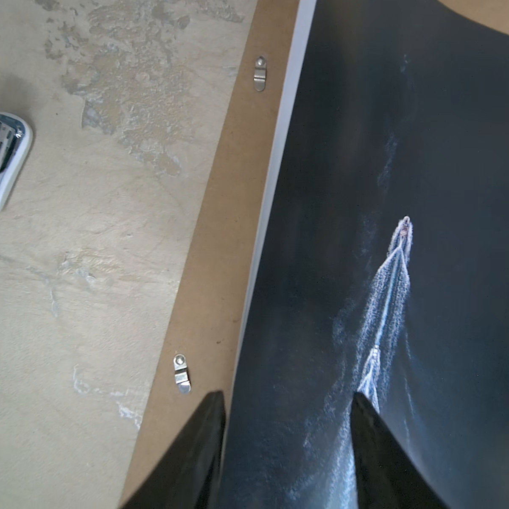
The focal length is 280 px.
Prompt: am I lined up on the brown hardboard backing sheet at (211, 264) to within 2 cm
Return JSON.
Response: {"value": false}

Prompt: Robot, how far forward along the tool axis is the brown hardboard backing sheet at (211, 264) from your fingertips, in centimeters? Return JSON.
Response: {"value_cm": 10.4}

